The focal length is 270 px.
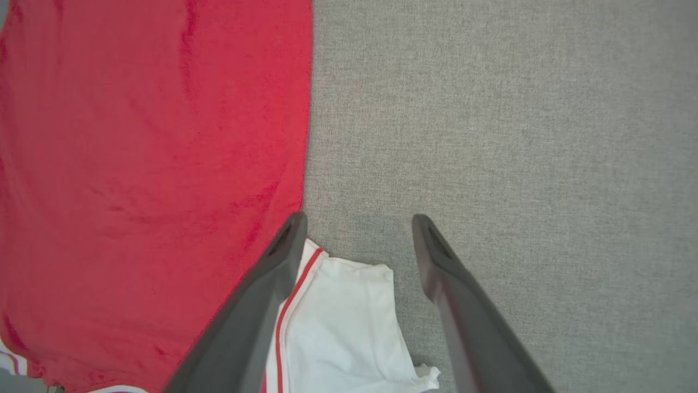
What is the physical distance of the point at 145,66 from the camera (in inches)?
8.27

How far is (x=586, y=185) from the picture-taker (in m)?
0.173

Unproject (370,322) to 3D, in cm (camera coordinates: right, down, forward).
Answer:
(1.4, 8.2, 17.3)

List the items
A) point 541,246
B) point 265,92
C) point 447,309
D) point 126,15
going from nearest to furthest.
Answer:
1. point 447,309
2. point 541,246
3. point 265,92
4. point 126,15

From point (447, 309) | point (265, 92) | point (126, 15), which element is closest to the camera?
point (447, 309)

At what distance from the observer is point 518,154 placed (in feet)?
0.581

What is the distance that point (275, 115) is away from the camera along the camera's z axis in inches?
7.62

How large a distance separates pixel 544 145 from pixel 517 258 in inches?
3.07

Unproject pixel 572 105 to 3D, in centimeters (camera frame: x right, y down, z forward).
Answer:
(15.2, -6.1, 17.6)

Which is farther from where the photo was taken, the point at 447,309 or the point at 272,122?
the point at 272,122

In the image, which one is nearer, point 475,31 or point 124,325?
point 475,31

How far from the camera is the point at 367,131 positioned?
0.187 meters

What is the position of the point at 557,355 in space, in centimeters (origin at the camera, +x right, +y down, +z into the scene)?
(14.0, 10.7, 17.3)

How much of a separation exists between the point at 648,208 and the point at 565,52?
0.119 m

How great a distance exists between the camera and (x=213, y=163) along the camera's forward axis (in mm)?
198

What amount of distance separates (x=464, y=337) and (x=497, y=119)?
0.530 feet

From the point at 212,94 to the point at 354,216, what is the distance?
14.2cm

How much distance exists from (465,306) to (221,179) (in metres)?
0.182

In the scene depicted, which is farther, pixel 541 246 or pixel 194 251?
pixel 194 251

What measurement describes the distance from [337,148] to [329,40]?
82mm

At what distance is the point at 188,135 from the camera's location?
0.660 feet

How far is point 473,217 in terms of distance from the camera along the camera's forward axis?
0.583 feet

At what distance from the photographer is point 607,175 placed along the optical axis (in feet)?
0.564
